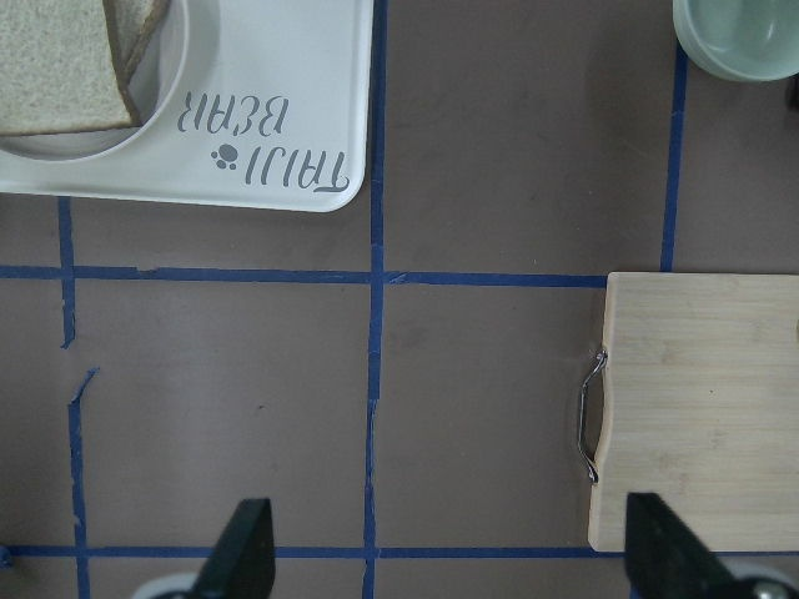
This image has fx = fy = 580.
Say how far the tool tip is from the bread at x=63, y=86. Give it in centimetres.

The bread at x=63, y=86 is 40.7 cm away.

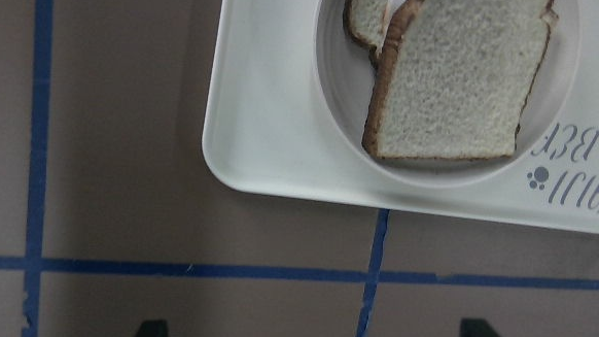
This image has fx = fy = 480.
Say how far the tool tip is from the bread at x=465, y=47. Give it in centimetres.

The bread at x=465, y=47 is 21.8 cm away.

